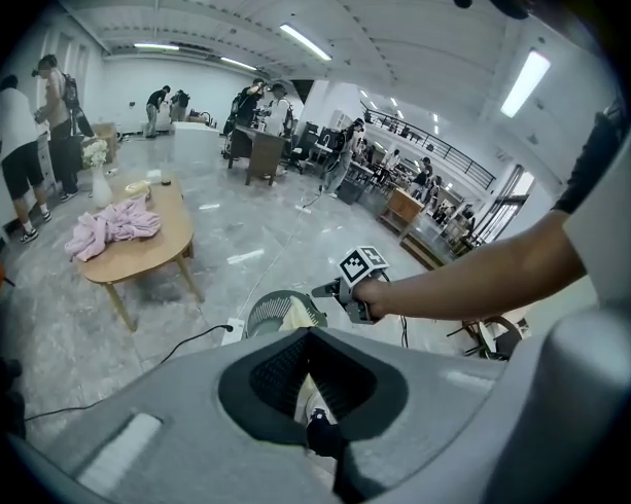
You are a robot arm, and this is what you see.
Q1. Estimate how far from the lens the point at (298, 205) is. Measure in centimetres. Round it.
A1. Approx. 217 centimetres.

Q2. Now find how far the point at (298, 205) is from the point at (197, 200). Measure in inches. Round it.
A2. Approx. 51 inches.

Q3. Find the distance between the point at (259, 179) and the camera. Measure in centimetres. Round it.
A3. Approx. 242 centimetres.

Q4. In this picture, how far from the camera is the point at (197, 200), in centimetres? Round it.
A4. Approx. 140 centimetres.

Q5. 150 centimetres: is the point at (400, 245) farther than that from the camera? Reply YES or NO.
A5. YES.

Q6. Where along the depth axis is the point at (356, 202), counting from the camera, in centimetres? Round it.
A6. Approx. 354 centimetres.

